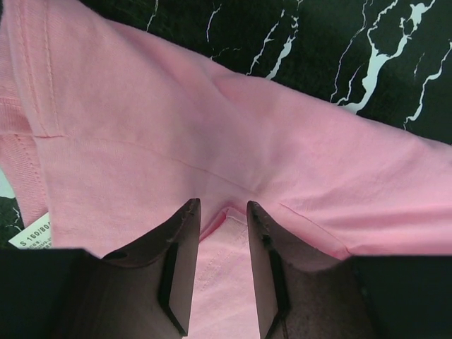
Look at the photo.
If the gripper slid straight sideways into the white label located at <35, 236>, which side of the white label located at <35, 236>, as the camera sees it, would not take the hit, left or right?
left
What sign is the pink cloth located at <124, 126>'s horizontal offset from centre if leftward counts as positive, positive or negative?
positive
